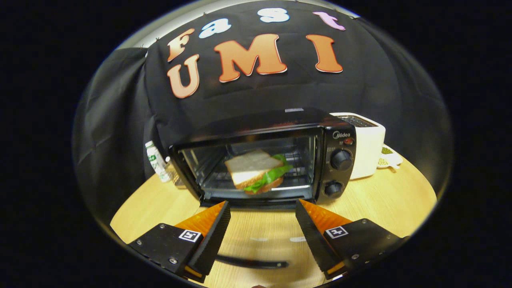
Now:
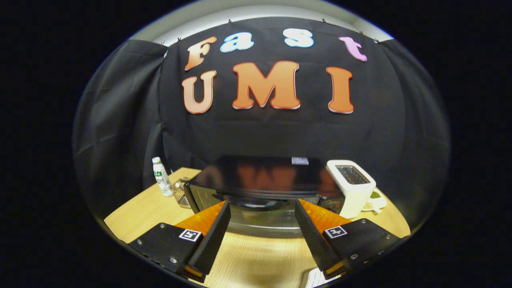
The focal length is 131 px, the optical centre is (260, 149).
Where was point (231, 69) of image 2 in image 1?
[212, 49]
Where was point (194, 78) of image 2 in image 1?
[178, 66]
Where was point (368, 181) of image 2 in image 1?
[375, 125]
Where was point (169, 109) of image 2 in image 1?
[158, 100]
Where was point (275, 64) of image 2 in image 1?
[254, 38]
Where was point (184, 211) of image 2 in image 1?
[181, 193]
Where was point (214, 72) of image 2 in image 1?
[197, 55]
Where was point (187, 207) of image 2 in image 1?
[184, 187]
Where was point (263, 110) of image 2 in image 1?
[250, 79]
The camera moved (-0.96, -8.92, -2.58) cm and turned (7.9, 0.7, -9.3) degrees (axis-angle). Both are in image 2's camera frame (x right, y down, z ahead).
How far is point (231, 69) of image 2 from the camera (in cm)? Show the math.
Match in image 1: (212, 49)
Lens distortion: too large to triangulate
Estimated depth ≈ 58.7 cm
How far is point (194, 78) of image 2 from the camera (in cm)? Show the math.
Match in image 1: (178, 66)
Lens distortion: too large to triangulate
Estimated depth ≈ 64.6 cm
